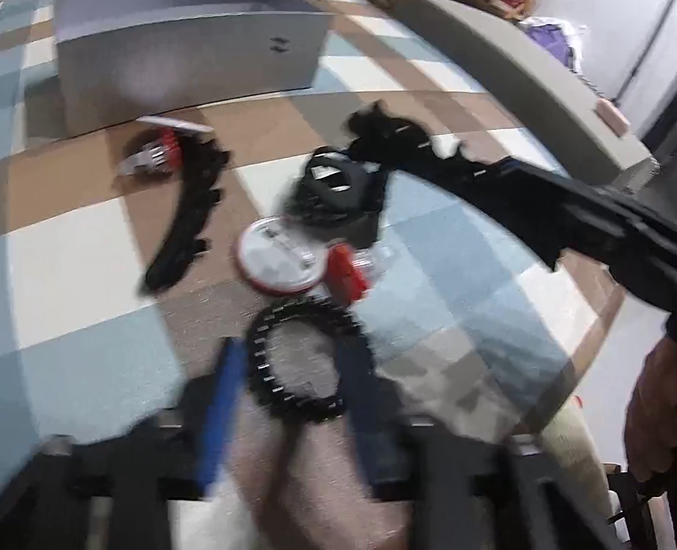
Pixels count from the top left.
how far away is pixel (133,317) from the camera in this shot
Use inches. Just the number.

5.1

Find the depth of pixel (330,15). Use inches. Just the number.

8.2

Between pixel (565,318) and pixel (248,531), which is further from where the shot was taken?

pixel (565,318)

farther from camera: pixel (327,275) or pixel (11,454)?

pixel (327,275)

